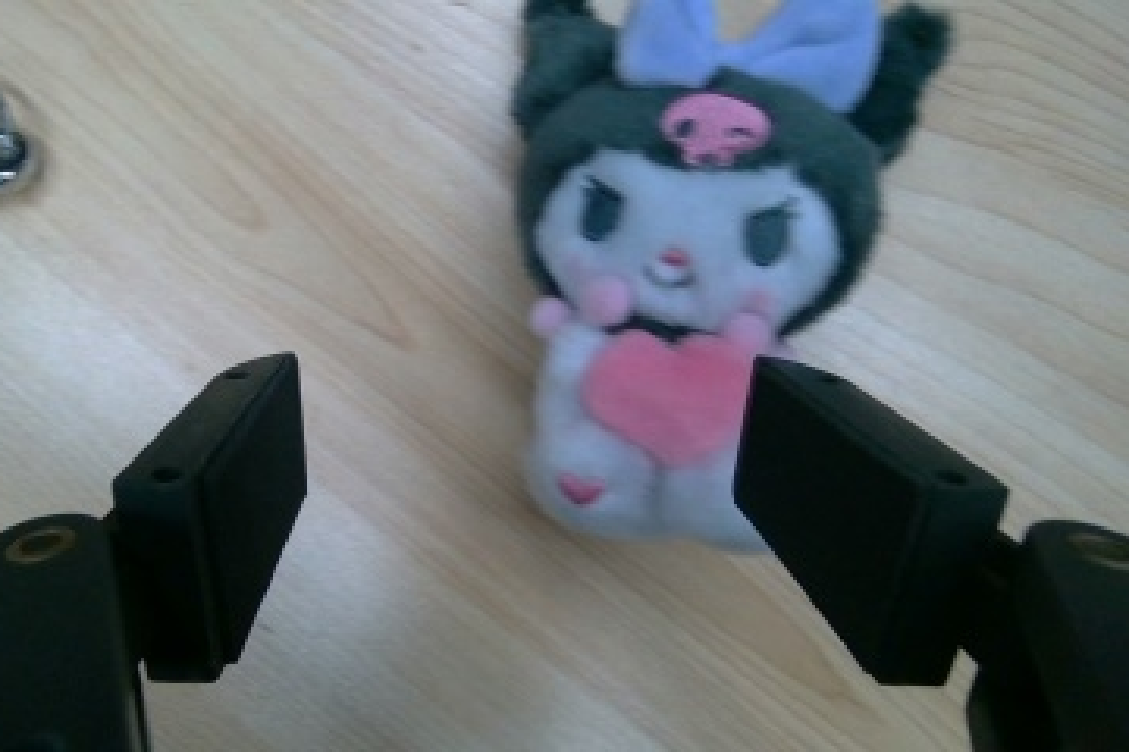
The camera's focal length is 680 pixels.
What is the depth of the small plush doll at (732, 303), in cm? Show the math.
Real span: about 10.0 cm
Opposite edges: (732, 45), (732, 549)
Apparent span = 549 - 45 = 504 px
Depth = focal length * real span / apparent span = 680 * 10.0 / 504 = 13.5 cm
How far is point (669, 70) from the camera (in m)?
0.134
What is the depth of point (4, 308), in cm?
17.7
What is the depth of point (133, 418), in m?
0.176
